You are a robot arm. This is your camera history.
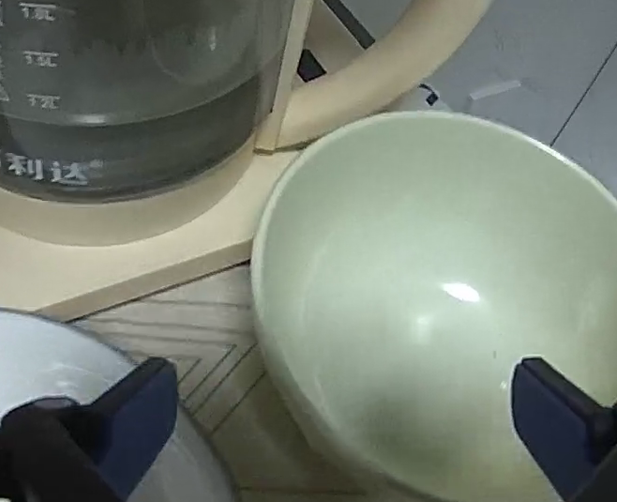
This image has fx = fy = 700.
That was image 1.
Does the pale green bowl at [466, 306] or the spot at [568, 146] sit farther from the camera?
The spot at [568, 146].
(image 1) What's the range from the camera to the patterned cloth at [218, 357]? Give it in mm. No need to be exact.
265 mm.
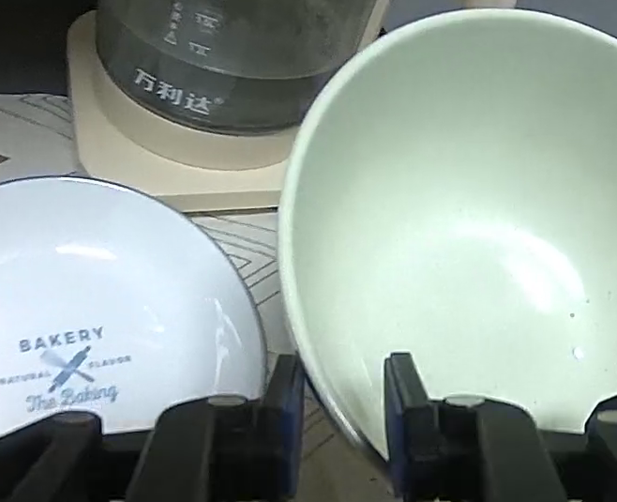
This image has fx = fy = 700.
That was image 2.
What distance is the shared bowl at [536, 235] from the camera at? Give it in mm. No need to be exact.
220 mm.
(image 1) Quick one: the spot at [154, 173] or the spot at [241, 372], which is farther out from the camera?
The spot at [241, 372].
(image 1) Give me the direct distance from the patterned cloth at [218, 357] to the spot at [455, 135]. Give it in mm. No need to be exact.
124 mm.
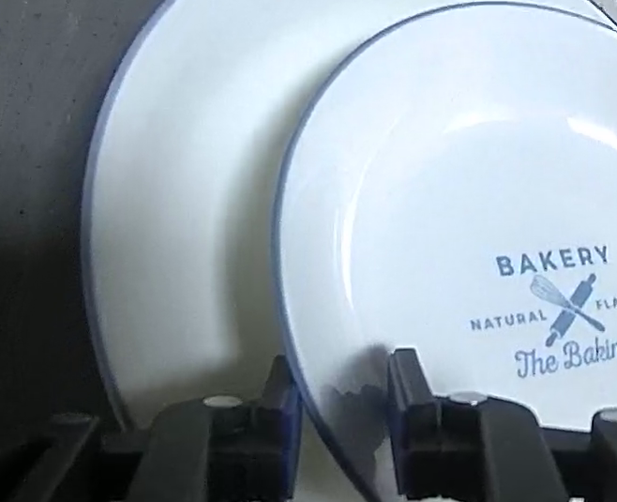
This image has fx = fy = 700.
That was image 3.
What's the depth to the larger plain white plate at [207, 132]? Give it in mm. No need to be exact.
166 mm.
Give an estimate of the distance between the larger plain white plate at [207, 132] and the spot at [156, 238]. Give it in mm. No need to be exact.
30 mm.
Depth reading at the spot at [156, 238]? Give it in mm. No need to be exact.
154 mm.
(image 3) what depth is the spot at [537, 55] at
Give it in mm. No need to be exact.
196 mm.
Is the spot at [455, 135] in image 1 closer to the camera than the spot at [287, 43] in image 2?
Yes.
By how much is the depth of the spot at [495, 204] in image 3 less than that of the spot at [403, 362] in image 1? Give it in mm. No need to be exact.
86 mm.
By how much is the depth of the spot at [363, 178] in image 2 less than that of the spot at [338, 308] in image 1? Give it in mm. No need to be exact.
77 mm.
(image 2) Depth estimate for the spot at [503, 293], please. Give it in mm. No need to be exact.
214 mm.
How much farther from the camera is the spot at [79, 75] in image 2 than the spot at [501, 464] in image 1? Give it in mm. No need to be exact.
143 mm.
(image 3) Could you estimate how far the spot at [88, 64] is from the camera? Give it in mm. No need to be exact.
199 mm.
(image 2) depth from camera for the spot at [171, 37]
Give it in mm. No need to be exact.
304 mm.
